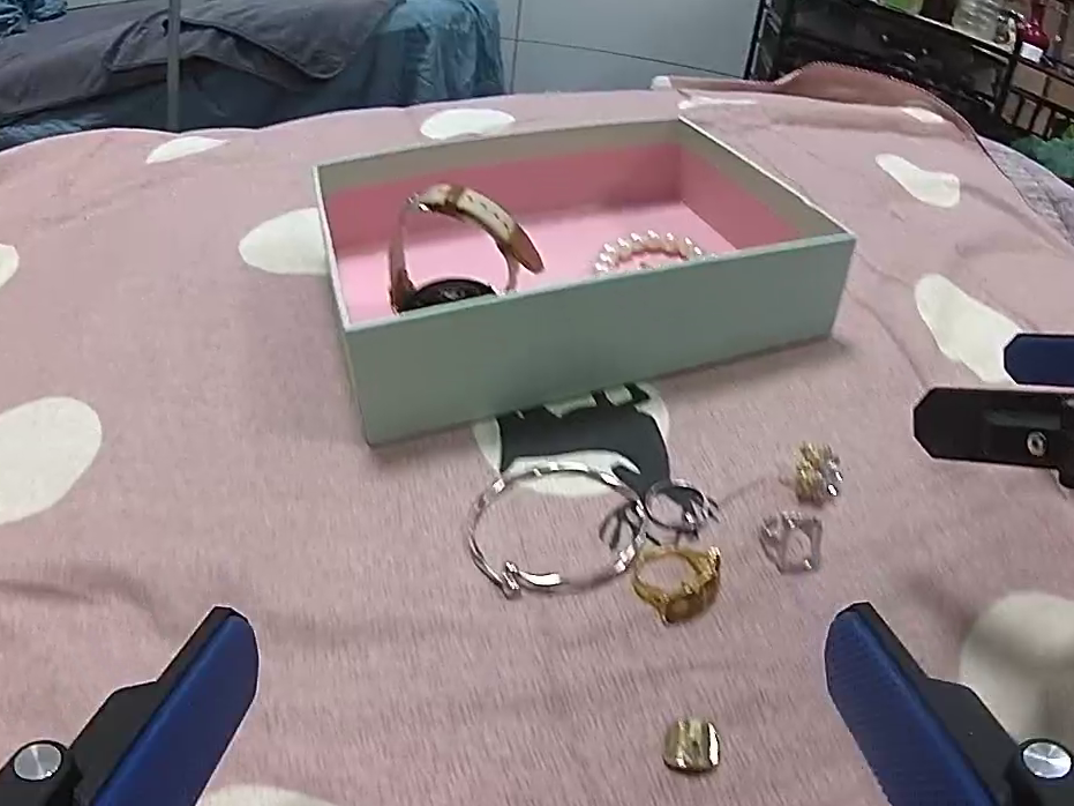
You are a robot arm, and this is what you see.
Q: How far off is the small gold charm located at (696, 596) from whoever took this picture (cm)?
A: 18.1 cm, roughly.
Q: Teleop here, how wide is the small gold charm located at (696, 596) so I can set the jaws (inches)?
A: About 0.9 in, judging by the image.
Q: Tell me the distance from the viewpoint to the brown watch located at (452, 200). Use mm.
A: Approximately 256 mm.
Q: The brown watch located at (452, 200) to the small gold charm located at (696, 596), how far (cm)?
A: I'd say 16.5 cm.
